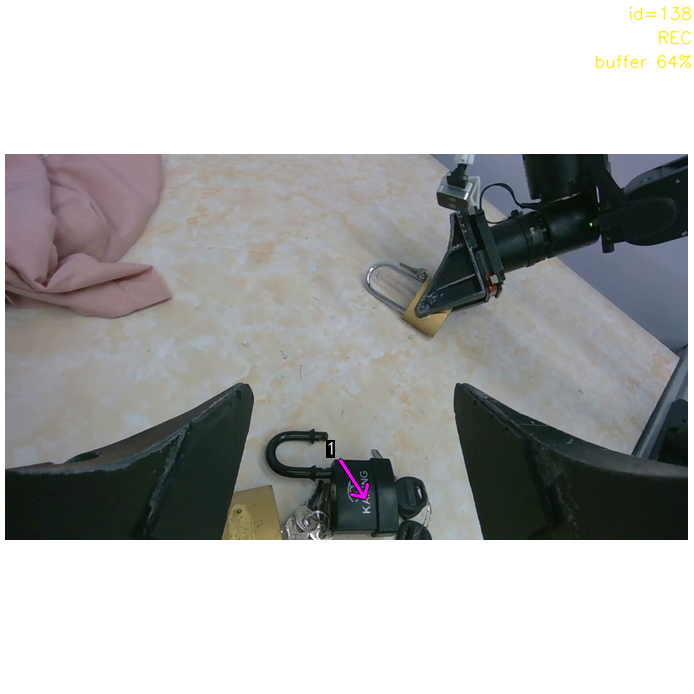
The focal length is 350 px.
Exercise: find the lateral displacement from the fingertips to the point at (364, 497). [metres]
right 0.009 m
